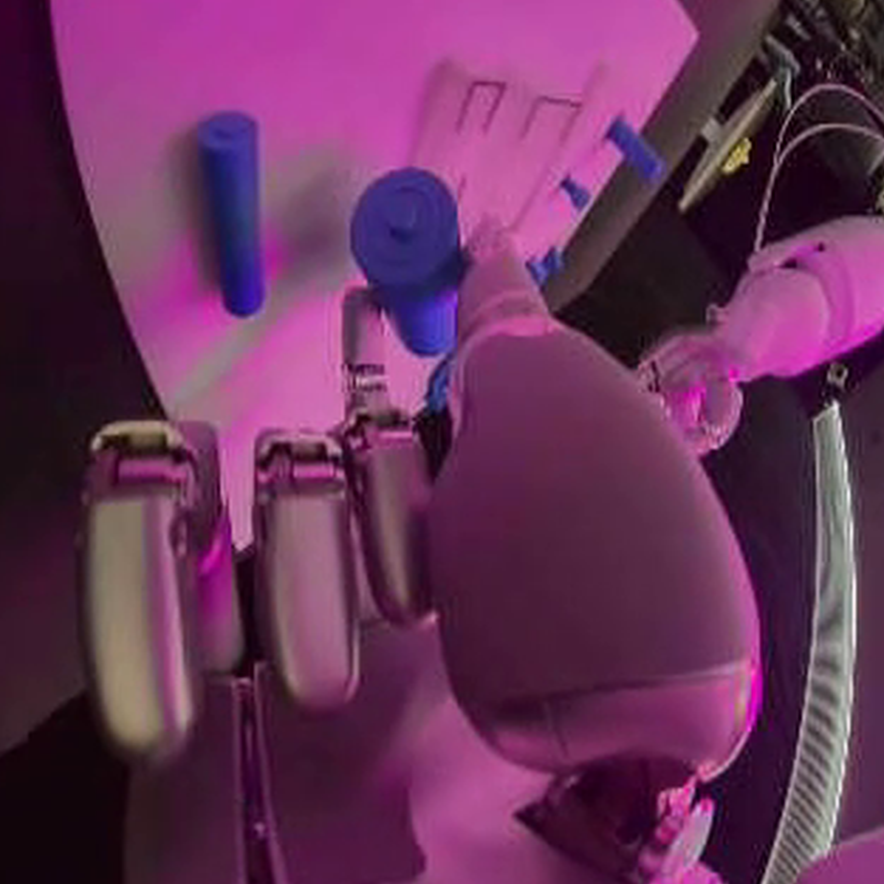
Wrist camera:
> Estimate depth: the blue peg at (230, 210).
The camera is 77 mm from the blue peg at (230, 210).
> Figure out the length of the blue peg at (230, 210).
Around 48 mm long.
